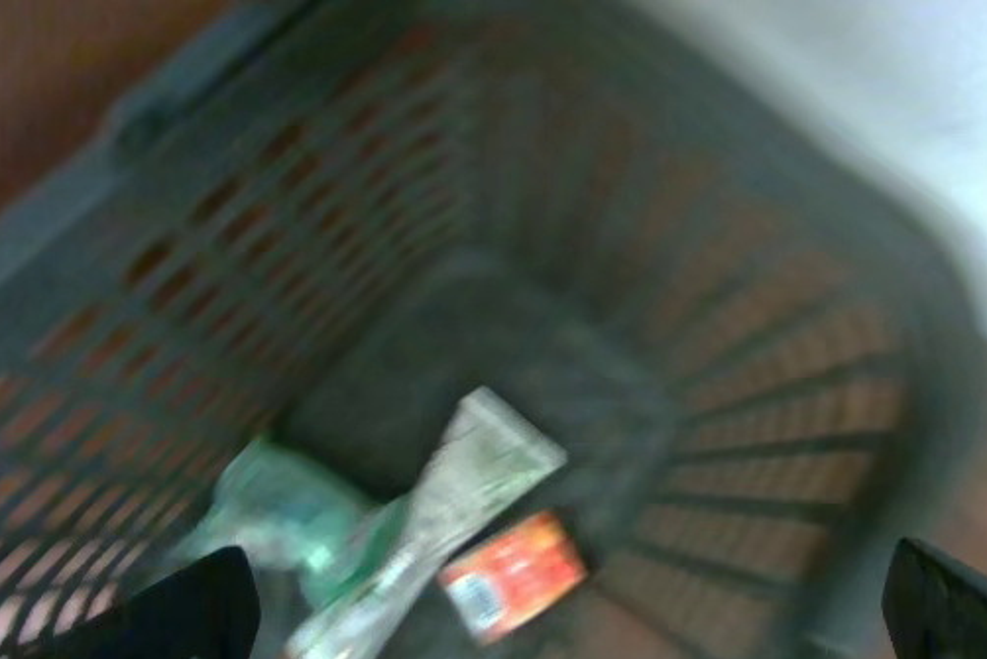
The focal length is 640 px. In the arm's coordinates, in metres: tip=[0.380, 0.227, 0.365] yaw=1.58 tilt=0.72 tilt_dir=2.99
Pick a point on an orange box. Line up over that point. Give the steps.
Orange box: pixel (506, 581)
Spot straight below the gripper: (502, 535)
Gap right in the image ≈ 0.004 m
Gap up in the image ≈ -0.028 m
Image right, in the arm's axes = (cos(yaw), sin(yaw)) = (cos(1.58), sin(1.58)) = (-0.009, 1.000)
Image up, in the arm's axes = (-sin(yaw), cos(yaw)) = (-1.000, -0.009)
Move = gap right × image right + gap up × image up = 0.004 × (-0.009, 1.000) + (-0.028) × (-1.000, -0.009) = (0.028, 0.004) m
Goal = tip + move = (0.380, 0.227) + (0.028, 0.004) = (0.408, 0.231) m
Distance to move = √(0.028² + 0.004²) = 0.028 m
Lined up before moving (within 0.02 m)? 0.028 ≥ 0.02, so no
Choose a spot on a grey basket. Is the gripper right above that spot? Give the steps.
Grey basket: pixel (419, 199)
Spot straight below the gripper: (502, 535)
Gap right in the image ≈ -0.059 m
Gap up in the image ≈ 0.197 m
Image right, in the arm's axes = (cos(yaw), sin(yaw)) = (cos(1.58), sin(1.58)) = (-0.009, 1.000)
Image up, in the arm's axes = (-sin(yaw), cos(yaw)) = (-1.000, -0.009)
Move = gap right × image right + gap up × image up = -0.059 × (-0.009, 1.000) + 0.197 × (-1.000, -0.009) = (-0.196, -0.061) m
Goal = tip + move = (0.380, 0.227) + (-0.196, -0.061) = (0.184, 0.166) m
Distance to move = √((-0.196)² + (-0.061)²) = 0.205 m
Lined up (within 0.02 m)? 0.205 ≥ 0.02, so no
